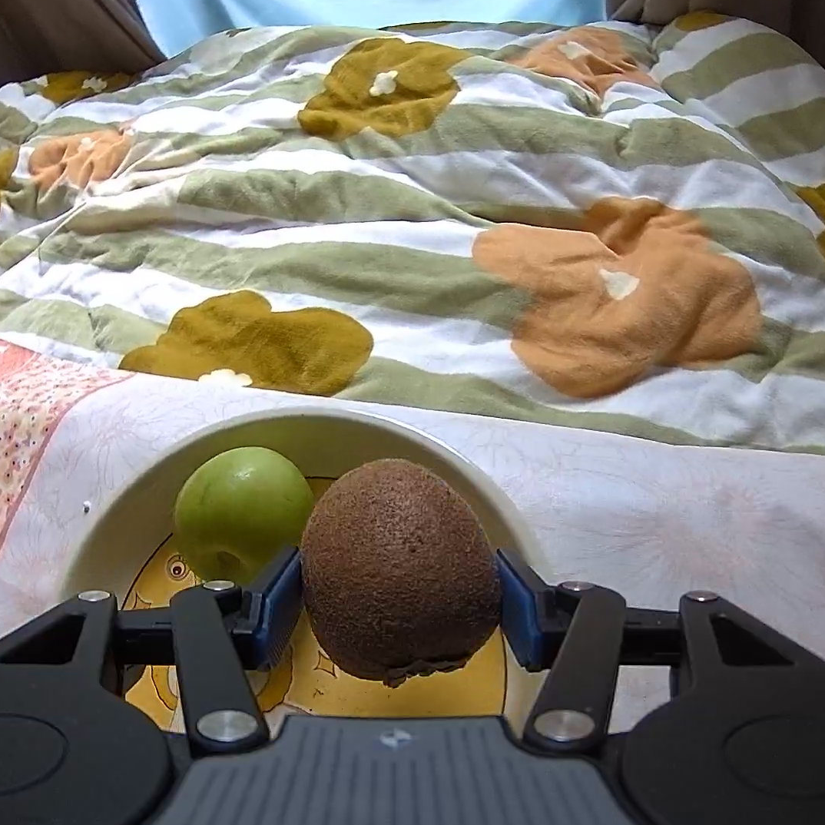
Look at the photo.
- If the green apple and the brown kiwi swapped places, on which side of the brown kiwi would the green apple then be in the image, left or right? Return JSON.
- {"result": "right"}
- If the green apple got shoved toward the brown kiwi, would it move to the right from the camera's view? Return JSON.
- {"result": "yes"}
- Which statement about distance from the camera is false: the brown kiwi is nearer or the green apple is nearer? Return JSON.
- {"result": "the green apple is nearer"}
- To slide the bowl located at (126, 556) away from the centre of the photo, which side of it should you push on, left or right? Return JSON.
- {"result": "right"}
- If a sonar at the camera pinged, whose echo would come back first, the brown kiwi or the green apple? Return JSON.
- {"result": "the brown kiwi"}
